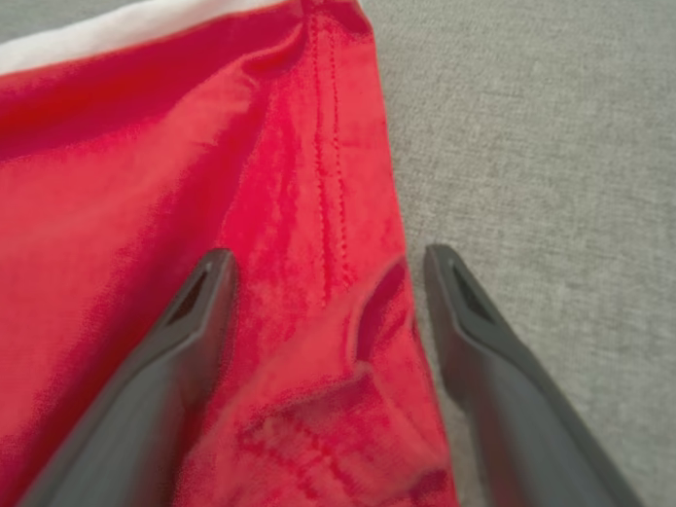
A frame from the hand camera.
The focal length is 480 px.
The picture puts the spot at pixel (x=481, y=176) at a depth of 135 millimeters.
The picture puts the spot at pixel (x=592, y=99) at a depth of 152 millimeters.
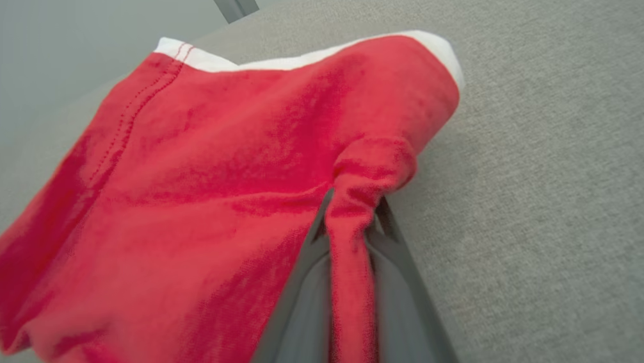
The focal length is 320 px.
The picture puts the spot at pixel (x=613, y=339) at a depth of 96 millimeters.
The picture puts the spot at pixel (x=591, y=231) at a depth of 113 millimeters.
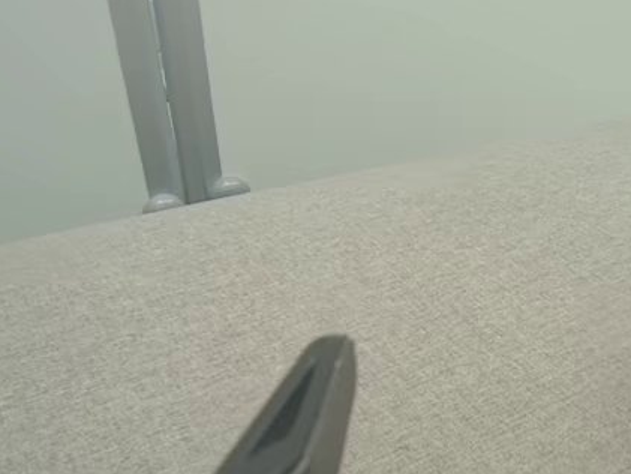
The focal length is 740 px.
The picture puts the spot at pixel (x=336, y=237) at a depth of 381 millimeters.
The picture puts the spot at pixel (x=471, y=435) at a depth of 241 millimeters.
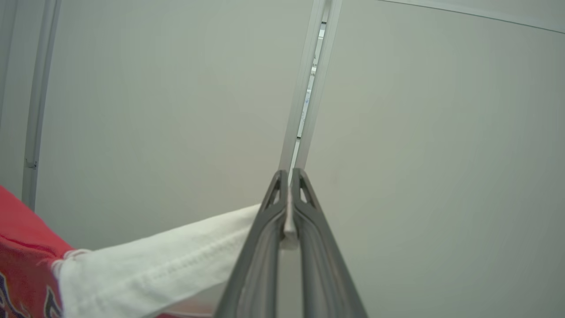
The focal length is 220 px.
The picture puts the spot at pixel (x=486, y=130) at a depth of 538 millimeters.
The picture puts the spot at pixel (x=293, y=58) at a depth of 530 millimeters.
